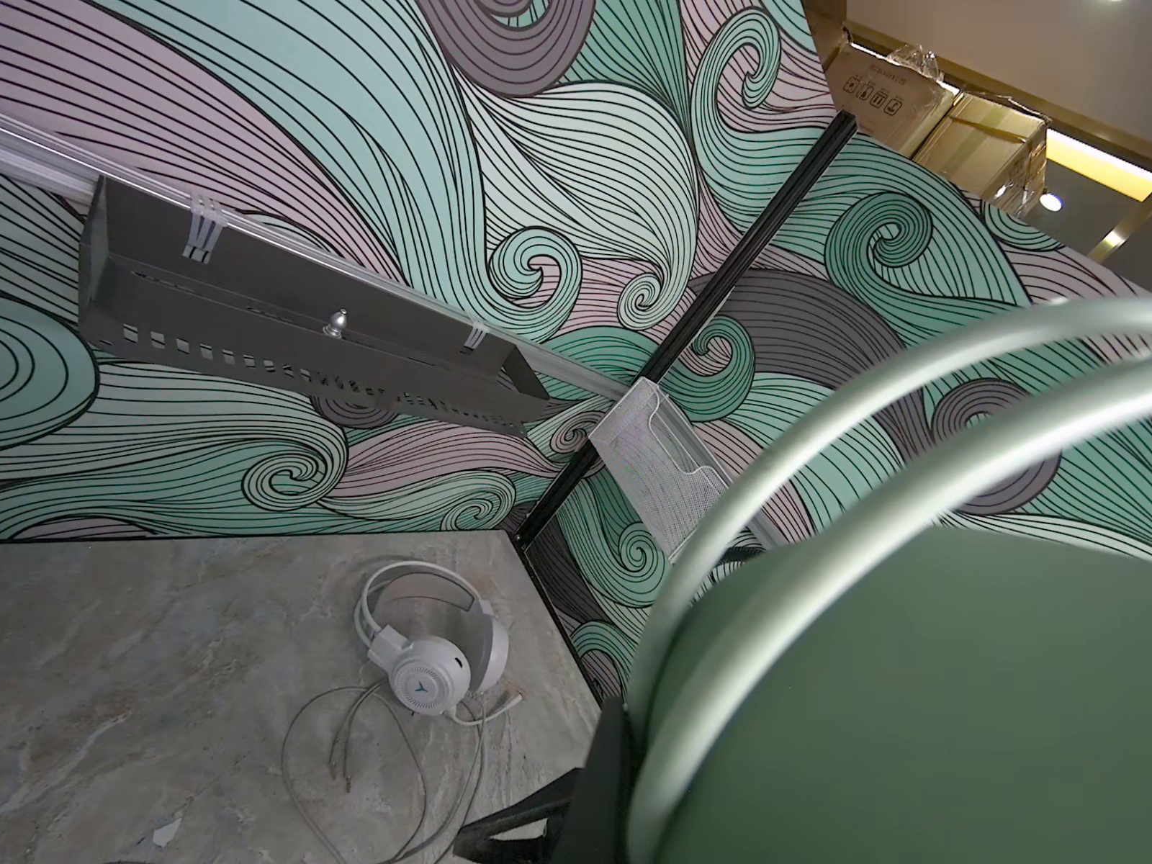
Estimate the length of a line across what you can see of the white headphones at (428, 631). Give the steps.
True span ≈ 17.6 cm
Edge pixels: (380, 667), (479, 595)
Apparent span = √((479 - 380)² + (667 - 595)²) = 122 px
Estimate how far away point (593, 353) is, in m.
0.84
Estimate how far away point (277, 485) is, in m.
0.66
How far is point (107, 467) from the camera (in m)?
0.53
